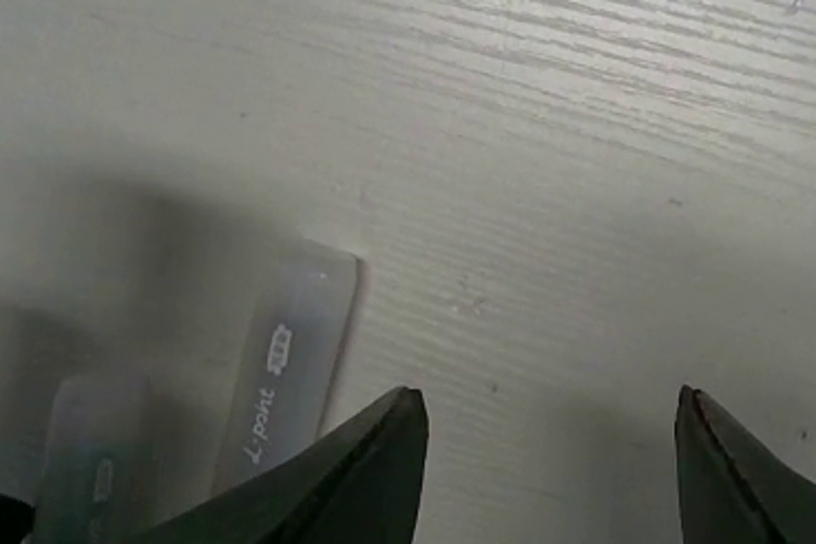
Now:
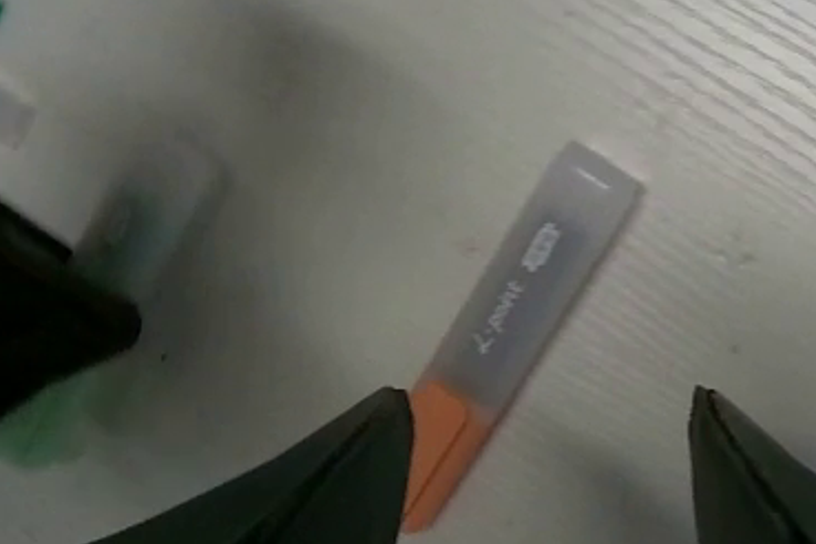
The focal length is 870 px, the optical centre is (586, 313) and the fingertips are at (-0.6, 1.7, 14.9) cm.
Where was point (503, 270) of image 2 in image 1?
[252, 379]
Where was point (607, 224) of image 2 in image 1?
[339, 304]
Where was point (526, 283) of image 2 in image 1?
[276, 387]
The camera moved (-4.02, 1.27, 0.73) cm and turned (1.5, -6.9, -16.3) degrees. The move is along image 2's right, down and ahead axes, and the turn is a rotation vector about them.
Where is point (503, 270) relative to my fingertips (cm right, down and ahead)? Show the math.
In image 1: (252, 379)
Lens distortion: small
With the camera's turn undone = (252, 379) rotated by (-1.5, 6.9, 16.3) degrees = (358, 320)
Parallax in x = 358 - 503 = -145 px
Pixels from centre = 358 - 586 = -228 px
Depth = (focal length * move right - pixels from centre * move ahead) / parallax = (870 * (-4.02) - (-228) * 0.73) / (-145) = (-3497.4 - (-166.44)) / (-145) = -3330.96 / (-145) = 23.0 cm
Right of the camera = (x - centre x) * depth / focal length = (503 - 586) * 23.0 / 870 = -2.2 cm
Down from the camera = (y - centre y) * depth / focal length = (270 - 313) * 23.0 / 870 = -1.1 cm
Offset = (right, down, depth) - fingertips = (-2.2, -1.1, 23.0) - (-0.6, 1.7, 14.9) = (-1.6, -2.8, 8.1) cm
Between the fingers? no
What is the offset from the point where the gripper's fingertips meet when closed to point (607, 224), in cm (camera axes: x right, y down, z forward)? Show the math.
In image 1: (339, 304)
Lens distortion: small
With the camera's turn undone = (339, 304) rotated by (-1.5, 6.9, 16.3) degrees = (457, 274)
Parallax in x = 457 - 607 = -150 px
Pixels from centre = 457 - 586 = -129 px
Depth = (focal length * move right - pixels from centre * move ahead) / parallax = (870 * (-4.02) - (-129) * 0.73) / (-150) = (-3497.4 - (-94.17)) / (-150) = -3403.23 / (-150) = 22.7 cm
Right of the camera = (x - centre x) * depth / focal length = (607 - 586) * 22.7 / 870 = 0.5 cm
Down from the camera = (y - centre y) * depth / focal length = (224 - 313) * 22.7 / 870 = -2.3 cm
Offset = (right, down, depth) - fingertips = (0.5, -2.3, 22.7) - (-0.6, 1.7, 14.9) = (1.1, -4.0, 7.8) cm
Between the fingers? no
